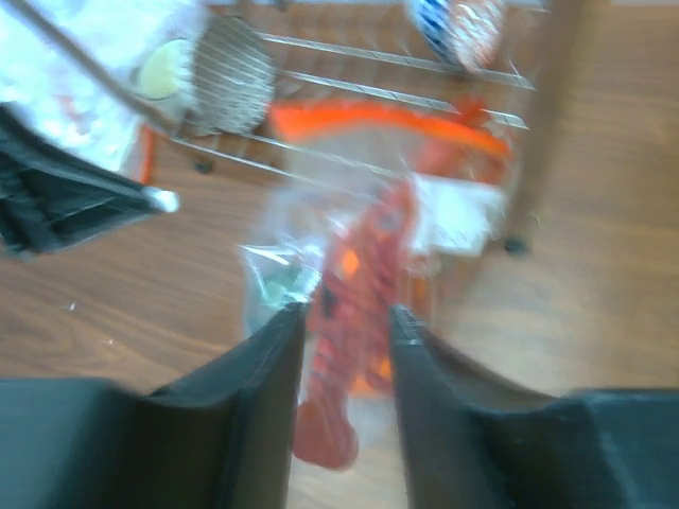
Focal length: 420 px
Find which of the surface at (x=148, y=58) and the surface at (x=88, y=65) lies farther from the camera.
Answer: the surface at (x=148, y=58)
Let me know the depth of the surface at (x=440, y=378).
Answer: 8.2 cm
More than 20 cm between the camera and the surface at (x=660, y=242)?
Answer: yes
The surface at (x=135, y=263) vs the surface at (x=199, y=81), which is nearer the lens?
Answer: the surface at (x=199, y=81)
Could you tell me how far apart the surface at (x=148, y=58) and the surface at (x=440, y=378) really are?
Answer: 57.3 cm
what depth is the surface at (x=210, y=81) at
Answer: 42.7 cm
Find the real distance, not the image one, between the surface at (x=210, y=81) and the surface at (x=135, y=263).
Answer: 25.1 cm
